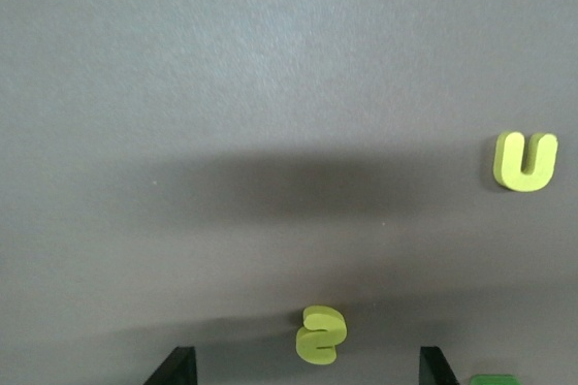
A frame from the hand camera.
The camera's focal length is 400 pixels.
<question>How wide do my fingers need to spread to hold the yellow arch letter in mm? No need to be exact.</question>
<answer>25</answer>
